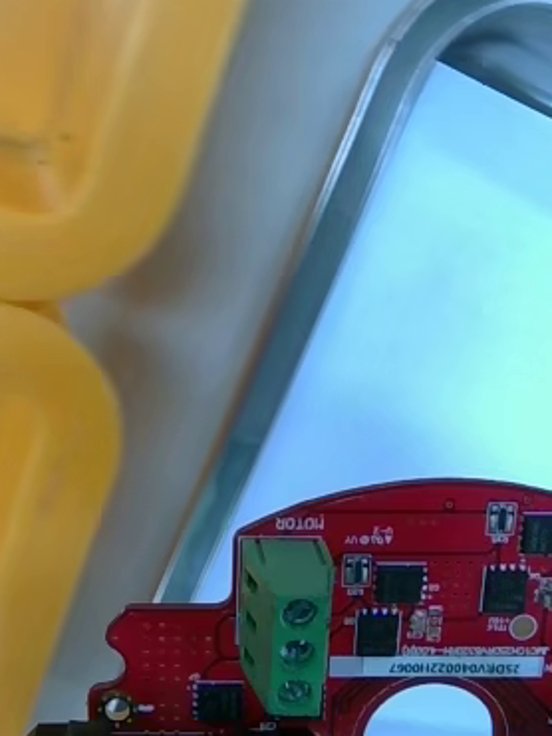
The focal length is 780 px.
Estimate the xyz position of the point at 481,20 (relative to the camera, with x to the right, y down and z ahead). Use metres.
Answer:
(0.044, -0.075, 0.176)

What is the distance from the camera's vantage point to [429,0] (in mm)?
168

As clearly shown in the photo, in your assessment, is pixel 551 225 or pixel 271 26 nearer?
pixel 271 26

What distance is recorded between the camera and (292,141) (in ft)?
0.665

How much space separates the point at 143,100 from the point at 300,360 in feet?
0.357

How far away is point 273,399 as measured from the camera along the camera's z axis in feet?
0.668

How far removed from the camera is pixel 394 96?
17.2cm

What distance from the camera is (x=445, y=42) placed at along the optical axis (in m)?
0.173

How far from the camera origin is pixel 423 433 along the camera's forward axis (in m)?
0.243

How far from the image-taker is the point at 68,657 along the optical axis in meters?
0.235

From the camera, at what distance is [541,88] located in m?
0.210

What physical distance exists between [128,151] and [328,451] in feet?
0.426

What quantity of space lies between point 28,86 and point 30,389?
3.24 inches

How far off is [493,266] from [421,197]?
0.032 meters

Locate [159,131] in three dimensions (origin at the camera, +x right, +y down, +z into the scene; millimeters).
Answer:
(-19, -38, 126)

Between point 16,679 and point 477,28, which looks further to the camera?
point 477,28

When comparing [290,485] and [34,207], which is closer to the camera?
[34,207]
